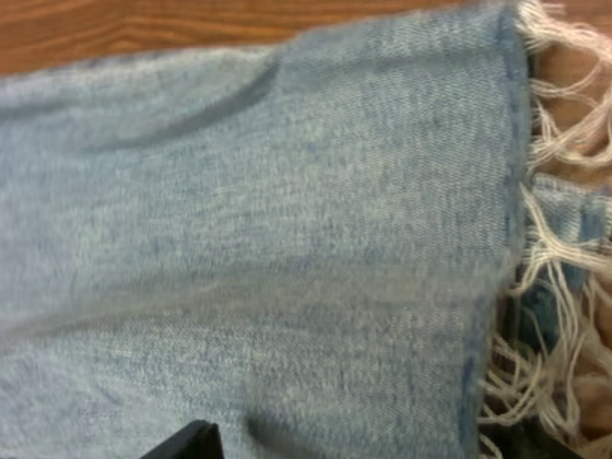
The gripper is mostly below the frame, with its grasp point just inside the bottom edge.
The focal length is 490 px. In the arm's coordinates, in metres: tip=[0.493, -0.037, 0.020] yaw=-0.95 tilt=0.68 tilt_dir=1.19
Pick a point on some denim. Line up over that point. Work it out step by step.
Denim: pixel (206, 227)
Spot straight below the gripper: (378, 438)
Offset right in the picture ≈ -0.060 m
Offset up in the picture ≈ 0.053 m
Picture right, in the arm's axes = (cos(yaw), sin(yaw)) = (cos(-0.95), sin(-0.95)) = (0.582, -0.813)
Picture up, in the arm's axes = (-sin(yaw), cos(yaw)) = (0.813, 0.582)
Move = offset right * picture right + offset up * picture up = -0.060 * (0.582, -0.813) + 0.053 * (0.813, 0.582) = (0.008, 0.080) m
Target = tip + move = (0.493, -0.037) + (0.008, 0.080) = (0.501, 0.043) m
Distance to move = sqrt(0.008^2 + 0.080^2) = 0.080 m
Lined up to begin with (within 0.02 m)? 0.080 >= 0.02, so no
